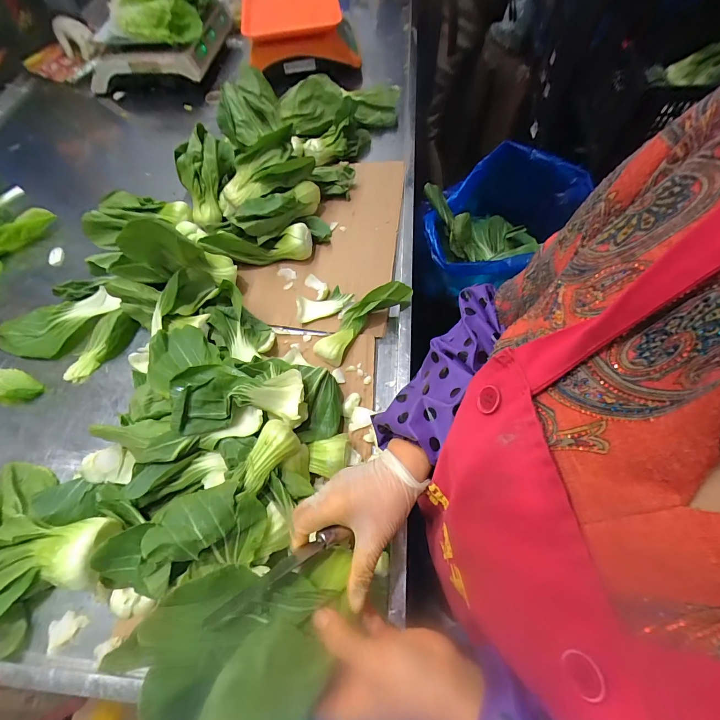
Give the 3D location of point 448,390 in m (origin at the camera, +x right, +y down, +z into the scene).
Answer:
(0.085, 0.029, 0.349)

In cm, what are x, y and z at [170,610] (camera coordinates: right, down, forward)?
(-14.8, 19.7, 28.4)

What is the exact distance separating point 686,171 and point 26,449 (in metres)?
0.749

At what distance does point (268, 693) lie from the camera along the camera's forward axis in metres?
0.242

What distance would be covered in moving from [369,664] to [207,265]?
0.526 metres

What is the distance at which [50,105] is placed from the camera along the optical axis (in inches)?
35.46

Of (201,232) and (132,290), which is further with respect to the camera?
(201,232)

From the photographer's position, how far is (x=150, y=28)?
0.747 m

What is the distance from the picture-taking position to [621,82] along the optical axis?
0.897 metres

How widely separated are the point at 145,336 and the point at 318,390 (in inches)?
12.91

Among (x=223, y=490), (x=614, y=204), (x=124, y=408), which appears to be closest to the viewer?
(x=614, y=204)

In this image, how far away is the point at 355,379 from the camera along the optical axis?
20.99 inches

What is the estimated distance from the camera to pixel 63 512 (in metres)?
0.432

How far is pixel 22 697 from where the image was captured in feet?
1.234

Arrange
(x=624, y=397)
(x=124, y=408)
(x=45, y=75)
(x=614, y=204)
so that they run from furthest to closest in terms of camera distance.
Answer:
(x=45, y=75), (x=124, y=408), (x=614, y=204), (x=624, y=397)

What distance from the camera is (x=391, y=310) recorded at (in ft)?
1.954

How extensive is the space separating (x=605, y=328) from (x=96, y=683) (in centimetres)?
56.5

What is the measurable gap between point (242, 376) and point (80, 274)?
1.817 feet

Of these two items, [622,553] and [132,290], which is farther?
[132,290]

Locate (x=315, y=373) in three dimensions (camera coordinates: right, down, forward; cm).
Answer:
(-5.9, 1.8, 48.0)

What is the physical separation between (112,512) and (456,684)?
16.24 inches

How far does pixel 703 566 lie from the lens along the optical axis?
0.456 ft

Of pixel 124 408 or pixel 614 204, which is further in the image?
pixel 124 408
